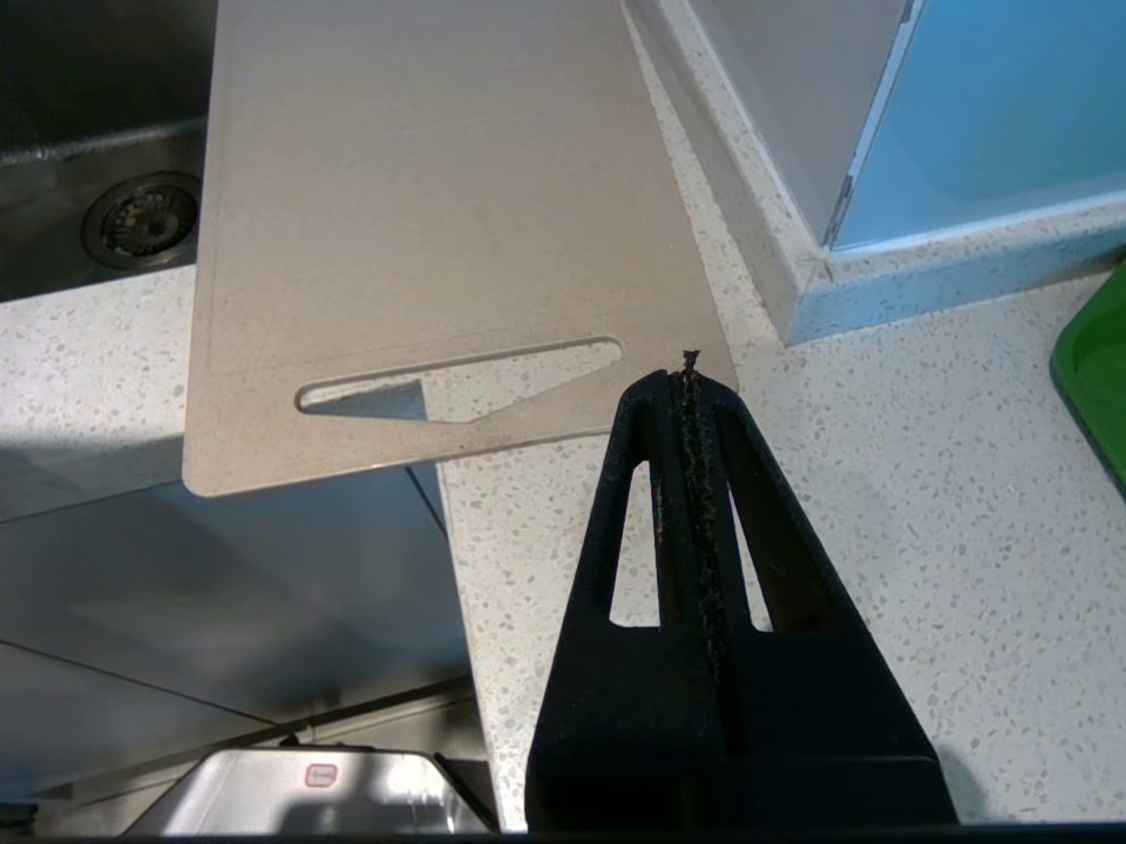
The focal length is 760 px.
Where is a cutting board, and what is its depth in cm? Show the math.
Position in the image: (445, 218)
Edge pixels: (199, 247), (694, 247)
Size in the image = 694 - 199 = 495 px
Actual size ≈ 25.5 cm
Depth = focal length * actual size / size in the image = 760 * 25.5 / 495 = 39.2 cm
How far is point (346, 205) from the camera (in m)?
0.40
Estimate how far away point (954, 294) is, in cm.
36.3
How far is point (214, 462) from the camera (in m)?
0.33
